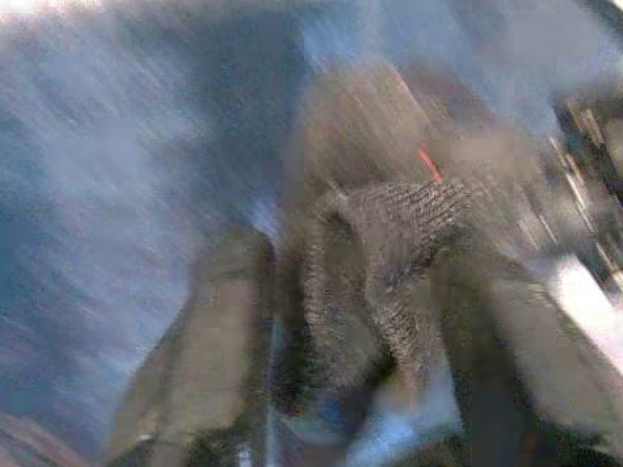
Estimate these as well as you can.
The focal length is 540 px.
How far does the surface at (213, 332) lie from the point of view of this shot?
0.067 m

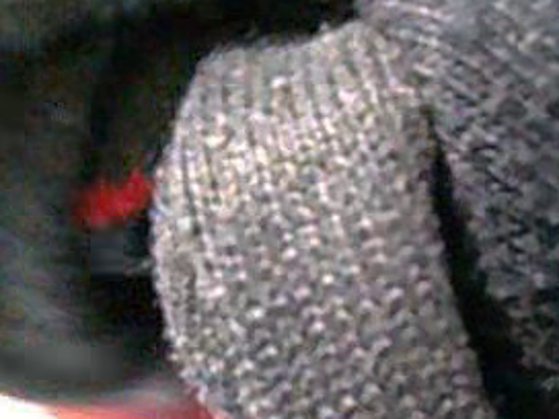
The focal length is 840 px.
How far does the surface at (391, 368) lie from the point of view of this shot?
0.050 m

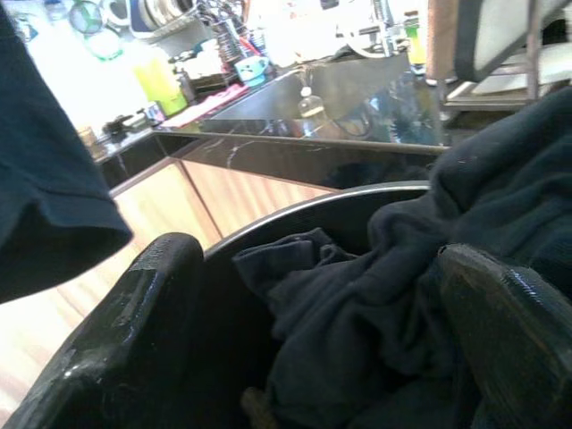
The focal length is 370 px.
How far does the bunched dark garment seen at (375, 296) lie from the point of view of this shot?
0.192 m

